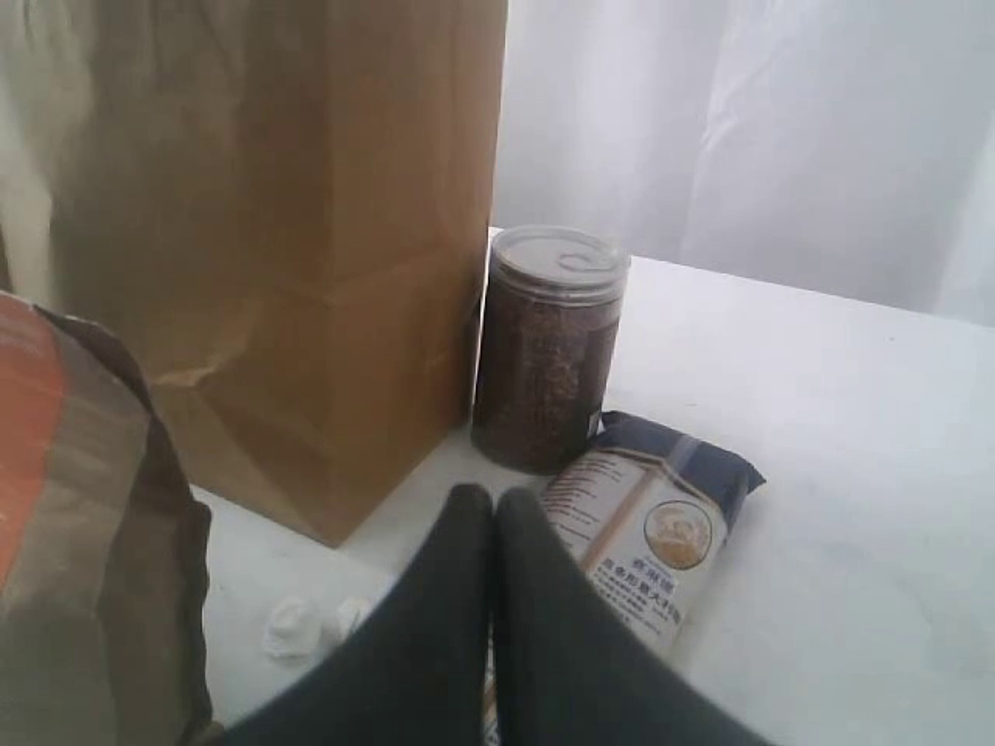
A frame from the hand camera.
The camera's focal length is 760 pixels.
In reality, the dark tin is 71 mm wide.
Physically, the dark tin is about 138 mm in length.
